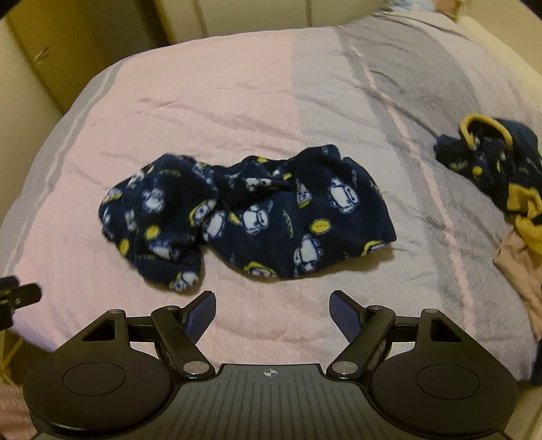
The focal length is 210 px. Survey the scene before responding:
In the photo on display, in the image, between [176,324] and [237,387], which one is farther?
[176,324]

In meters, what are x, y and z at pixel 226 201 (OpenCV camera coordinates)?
(-0.059, -0.039, 0.338)

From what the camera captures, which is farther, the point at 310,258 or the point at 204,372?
the point at 310,258

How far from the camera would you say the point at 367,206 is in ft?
0.967

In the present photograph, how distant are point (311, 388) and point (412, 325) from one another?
0.061 meters

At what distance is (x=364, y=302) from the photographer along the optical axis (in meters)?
0.304

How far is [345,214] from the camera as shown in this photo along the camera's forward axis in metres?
0.296

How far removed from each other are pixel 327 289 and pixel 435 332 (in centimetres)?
25.8

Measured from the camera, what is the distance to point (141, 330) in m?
0.078

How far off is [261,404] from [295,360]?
0.297m

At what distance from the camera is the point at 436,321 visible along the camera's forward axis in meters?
0.070

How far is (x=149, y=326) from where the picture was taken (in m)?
0.081

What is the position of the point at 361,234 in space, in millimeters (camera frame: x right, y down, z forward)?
(140, 12, 287)

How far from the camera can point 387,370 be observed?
0.049 meters

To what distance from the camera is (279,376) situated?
0.054 meters

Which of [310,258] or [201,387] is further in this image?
[310,258]
